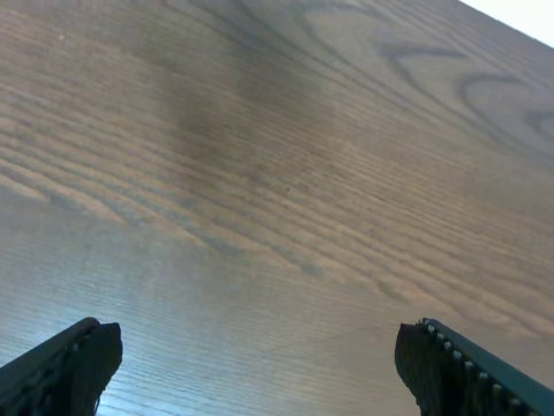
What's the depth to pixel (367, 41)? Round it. 16 in from the camera.
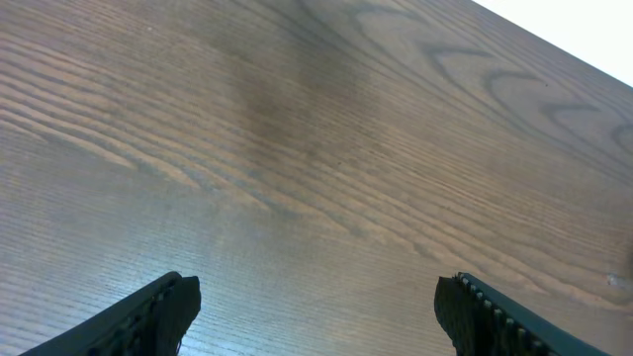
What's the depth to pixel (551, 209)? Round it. 17 in from the camera.
